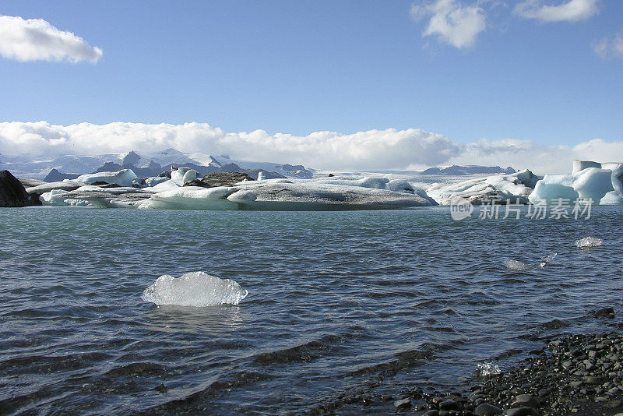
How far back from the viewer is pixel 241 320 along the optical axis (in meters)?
6.49

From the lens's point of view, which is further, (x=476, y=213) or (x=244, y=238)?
(x=476, y=213)

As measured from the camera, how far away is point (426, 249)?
49.0ft

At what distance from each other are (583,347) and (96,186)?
59.2 meters

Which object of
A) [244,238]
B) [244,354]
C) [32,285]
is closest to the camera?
[244,354]

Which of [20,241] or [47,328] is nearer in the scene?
[47,328]

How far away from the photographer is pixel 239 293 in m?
7.54

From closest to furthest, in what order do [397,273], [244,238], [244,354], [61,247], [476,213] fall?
[244,354]
[397,273]
[61,247]
[244,238]
[476,213]

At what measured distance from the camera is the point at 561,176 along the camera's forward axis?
51156mm

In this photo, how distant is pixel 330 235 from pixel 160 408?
51.2ft

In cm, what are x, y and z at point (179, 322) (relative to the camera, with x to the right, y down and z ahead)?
(-173, 151, 638)

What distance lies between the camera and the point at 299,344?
5.47 metres

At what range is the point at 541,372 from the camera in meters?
4.69

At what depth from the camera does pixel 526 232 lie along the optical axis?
875 inches

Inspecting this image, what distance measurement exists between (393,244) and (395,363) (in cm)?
1167

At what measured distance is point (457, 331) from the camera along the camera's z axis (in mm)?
6078

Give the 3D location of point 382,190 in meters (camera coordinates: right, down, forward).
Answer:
(6.47, -1.59, 44.12)

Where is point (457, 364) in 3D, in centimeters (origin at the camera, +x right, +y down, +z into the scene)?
(149, 160, 494)

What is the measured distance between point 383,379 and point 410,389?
0.31 metres

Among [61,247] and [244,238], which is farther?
[244,238]

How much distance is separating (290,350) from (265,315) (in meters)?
1.53

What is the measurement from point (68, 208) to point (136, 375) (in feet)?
182

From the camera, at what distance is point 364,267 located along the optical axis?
36.5ft
